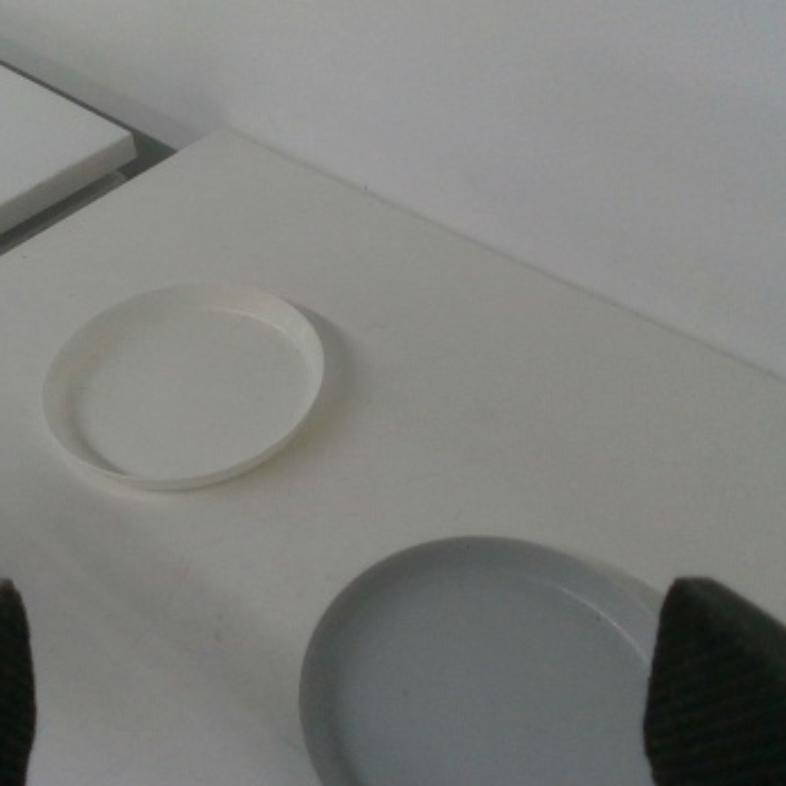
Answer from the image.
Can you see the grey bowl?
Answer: Yep.
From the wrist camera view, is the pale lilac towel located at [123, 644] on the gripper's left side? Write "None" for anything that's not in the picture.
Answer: None
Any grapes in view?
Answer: Nope.
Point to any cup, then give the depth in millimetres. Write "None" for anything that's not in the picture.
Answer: None
